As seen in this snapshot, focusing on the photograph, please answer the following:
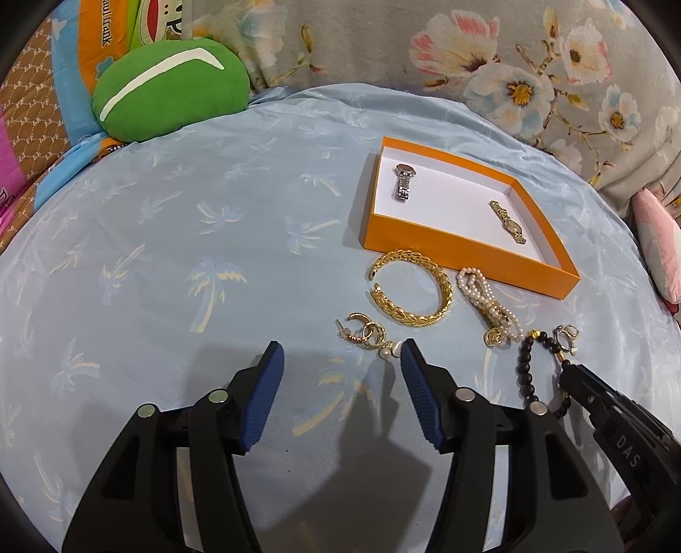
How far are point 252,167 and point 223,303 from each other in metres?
0.190

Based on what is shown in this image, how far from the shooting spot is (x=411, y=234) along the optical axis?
0.176 meters

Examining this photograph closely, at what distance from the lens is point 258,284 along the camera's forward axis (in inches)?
6.26

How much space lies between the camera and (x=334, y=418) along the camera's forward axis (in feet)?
0.364

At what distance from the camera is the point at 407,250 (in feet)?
0.611

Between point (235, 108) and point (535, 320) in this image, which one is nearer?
point (535, 320)

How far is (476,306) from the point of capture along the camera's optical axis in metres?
0.169

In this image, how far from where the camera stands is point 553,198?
14.07 inches

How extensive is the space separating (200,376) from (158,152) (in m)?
0.367

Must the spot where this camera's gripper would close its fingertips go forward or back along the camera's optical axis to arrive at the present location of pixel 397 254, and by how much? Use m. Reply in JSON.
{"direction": "forward", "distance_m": 0.057}

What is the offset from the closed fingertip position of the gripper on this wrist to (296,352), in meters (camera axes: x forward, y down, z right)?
(0.002, 0.005, -0.023)

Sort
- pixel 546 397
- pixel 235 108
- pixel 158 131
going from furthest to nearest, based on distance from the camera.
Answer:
pixel 235 108 > pixel 158 131 > pixel 546 397

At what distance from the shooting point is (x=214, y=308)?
14.3 centimetres

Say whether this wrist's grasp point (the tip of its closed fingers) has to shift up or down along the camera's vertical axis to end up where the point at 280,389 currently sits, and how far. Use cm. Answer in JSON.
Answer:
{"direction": "down", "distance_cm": 2.1}

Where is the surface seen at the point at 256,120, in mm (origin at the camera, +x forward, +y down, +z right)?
(379, -270, -146)

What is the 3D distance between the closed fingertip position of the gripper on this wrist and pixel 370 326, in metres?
0.024

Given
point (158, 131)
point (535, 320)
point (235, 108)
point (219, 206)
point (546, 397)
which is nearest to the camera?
point (546, 397)

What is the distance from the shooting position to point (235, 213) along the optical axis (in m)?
0.206

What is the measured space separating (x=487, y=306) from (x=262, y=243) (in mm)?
166

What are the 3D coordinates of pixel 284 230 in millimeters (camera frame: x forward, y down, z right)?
(198, -35, -43)

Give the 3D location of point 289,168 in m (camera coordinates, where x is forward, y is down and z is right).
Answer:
(0.275, -0.123, -0.058)

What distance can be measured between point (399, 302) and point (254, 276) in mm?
94

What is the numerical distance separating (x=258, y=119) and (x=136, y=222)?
30.0cm

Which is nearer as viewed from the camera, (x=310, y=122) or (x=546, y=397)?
(x=546, y=397)

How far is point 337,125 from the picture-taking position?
400mm

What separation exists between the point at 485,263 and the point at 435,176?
0.179 meters

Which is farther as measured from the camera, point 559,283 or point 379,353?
point 559,283
